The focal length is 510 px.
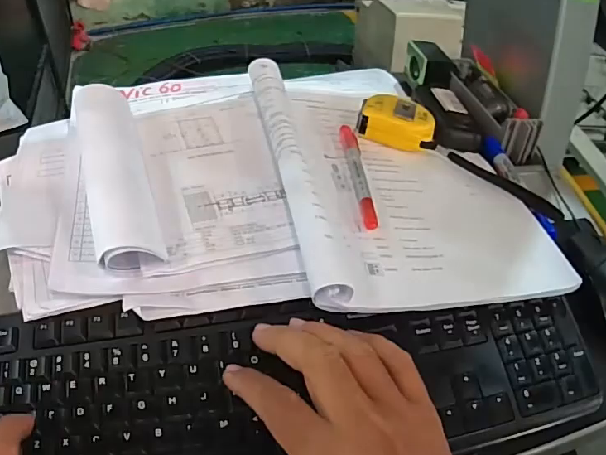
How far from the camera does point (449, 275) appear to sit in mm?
348

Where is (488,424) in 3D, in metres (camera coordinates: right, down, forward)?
(0.123, 0.115, 0.291)

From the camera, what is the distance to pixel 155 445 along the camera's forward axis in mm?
262

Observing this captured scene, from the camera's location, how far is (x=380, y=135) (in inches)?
18.30

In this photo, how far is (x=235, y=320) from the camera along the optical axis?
0.322 metres

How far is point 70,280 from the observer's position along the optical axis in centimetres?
32.0

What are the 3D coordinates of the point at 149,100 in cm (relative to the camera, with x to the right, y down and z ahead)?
(-15.3, -13.5, 50.5)

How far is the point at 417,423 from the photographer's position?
0.248 metres

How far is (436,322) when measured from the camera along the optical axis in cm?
33.4

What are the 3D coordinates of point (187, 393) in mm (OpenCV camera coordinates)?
(-66, 98, 284)

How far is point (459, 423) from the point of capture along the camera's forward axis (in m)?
0.288

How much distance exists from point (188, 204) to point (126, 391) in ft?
0.506

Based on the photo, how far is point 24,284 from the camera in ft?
1.053
